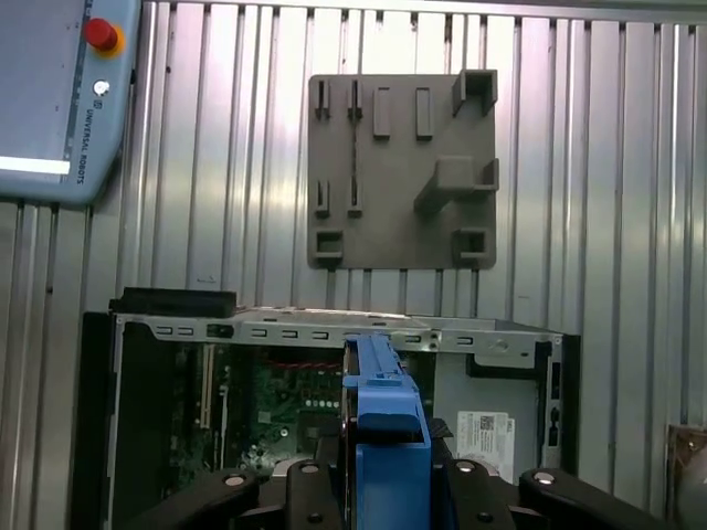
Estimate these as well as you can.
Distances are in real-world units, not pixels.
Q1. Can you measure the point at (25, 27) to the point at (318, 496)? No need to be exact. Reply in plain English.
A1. Estimated: 59cm.

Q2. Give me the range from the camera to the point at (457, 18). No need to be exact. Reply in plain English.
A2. About 50cm.

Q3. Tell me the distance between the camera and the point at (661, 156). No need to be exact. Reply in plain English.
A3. It's about 49cm away.

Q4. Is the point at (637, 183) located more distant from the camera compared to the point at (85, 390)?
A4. yep

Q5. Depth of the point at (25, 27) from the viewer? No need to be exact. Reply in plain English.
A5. 47cm, roughly.

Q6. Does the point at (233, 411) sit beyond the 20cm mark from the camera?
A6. yep

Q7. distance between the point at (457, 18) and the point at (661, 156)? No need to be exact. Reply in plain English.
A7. That's roughly 28cm.

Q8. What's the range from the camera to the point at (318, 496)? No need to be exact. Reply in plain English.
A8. The depth is 10cm.

